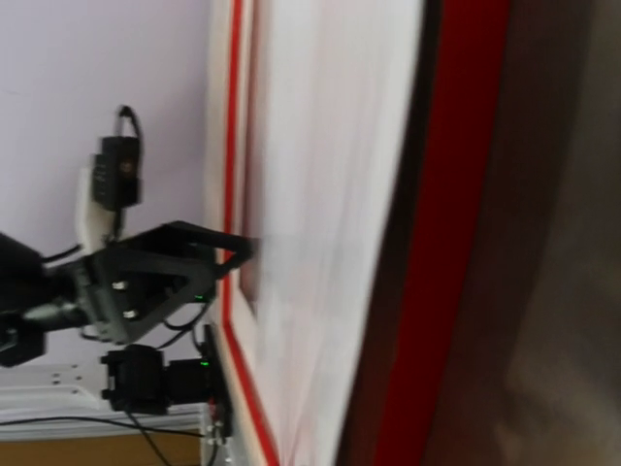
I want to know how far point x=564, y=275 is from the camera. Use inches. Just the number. 4.0
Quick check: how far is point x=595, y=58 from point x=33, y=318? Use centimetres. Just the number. 43.5
